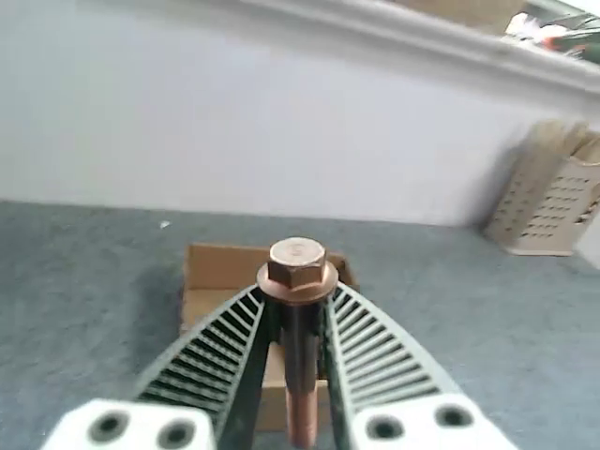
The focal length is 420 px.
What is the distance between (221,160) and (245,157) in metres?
0.029

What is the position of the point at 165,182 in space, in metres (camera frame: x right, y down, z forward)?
(-0.161, -0.052, 0.508)

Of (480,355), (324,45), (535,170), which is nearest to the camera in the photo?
(480,355)

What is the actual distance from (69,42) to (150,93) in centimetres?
8.3

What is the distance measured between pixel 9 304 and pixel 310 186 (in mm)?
362

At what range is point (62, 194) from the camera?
1.564ft

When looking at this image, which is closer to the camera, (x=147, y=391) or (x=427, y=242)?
(x=147, y=391)

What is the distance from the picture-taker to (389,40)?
0.511 meters

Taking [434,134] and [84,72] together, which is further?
[434,134]

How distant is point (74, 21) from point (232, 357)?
1.375 feet

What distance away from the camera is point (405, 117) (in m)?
0.571

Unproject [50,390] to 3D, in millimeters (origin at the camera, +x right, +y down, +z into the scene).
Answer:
(-173, 115, 294)

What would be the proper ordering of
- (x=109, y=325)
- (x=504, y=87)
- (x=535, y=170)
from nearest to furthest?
1. (x=109, y=325)
2. (x=504, y=87)
3. (x=535, y=170)

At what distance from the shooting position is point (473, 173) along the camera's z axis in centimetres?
66.2

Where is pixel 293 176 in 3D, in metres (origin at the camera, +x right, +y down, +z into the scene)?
(-0.008, -0.065, 0.562)

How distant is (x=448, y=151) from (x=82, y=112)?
47.9 cm

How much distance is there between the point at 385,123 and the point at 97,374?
440 millimetres

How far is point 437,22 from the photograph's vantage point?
512 mm

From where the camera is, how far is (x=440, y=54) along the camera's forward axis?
541mm

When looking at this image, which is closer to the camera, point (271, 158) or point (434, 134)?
point (271, 158)

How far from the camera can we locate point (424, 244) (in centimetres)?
63.8

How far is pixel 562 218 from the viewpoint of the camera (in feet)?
2.186

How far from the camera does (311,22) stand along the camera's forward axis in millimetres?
474
